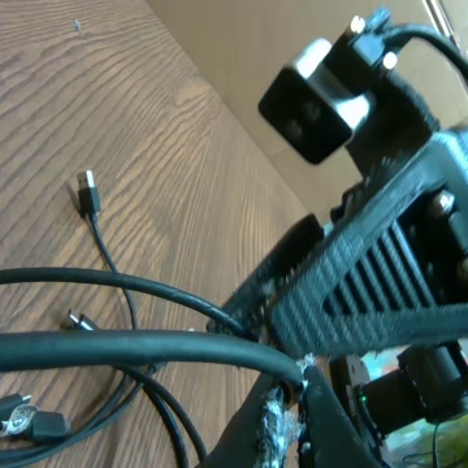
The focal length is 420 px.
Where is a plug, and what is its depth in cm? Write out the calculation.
Location: (87, 193)
Endpoints: (86, 170), (91, 214)
Size in pixels = √((91 - 86)² + (214 - 170)²) = 44 px
Actual size ≈ 3.2 cm
Depth = focal length · actual size / size in pixels = 420 · 3.2 / 44 = 30.5 cm
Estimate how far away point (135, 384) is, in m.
0.264
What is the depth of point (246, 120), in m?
0.861
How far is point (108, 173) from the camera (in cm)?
36.2
